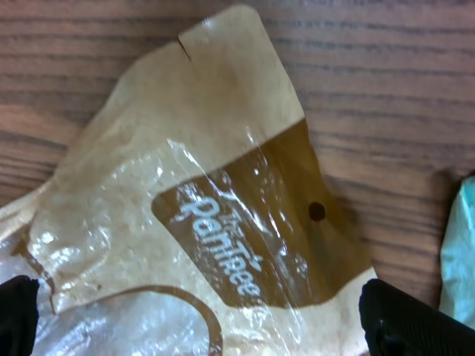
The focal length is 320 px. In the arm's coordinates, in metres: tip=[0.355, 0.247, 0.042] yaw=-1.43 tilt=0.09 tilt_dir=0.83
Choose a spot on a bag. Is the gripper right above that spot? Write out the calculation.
Bag: at (220, 227)
Going straight down, the gripper lands at: (211, 239)
Offset right in the picture ≈ 0.004 m
Offset up in the picture ≈ 0.006 m
Picture right, in the arm's axes = (cos(yaw), sin(yaw)) = (cos(-1.43), sin(-1.43)) = (0.140, -0.990)
Picture up, in the arm's axes = (-sin(yaw), cos(yaw)) = (0.990, 0.140)
Move = offset right × picture right + offset up × picture up = 0.004 × (0.140, -0.990) + 0.006 × (0.990, 0.140) = (0.006, -0.003) m
Target = tip + move = (0.355, 0.247) + (0.006, -0.003) = (0.361, 0.244) m
Length of the move = √(0.006² + (-0.003)²) = 0.007 m
Lined up (within 0.02 m)? 0.007 < 0.02, so yes
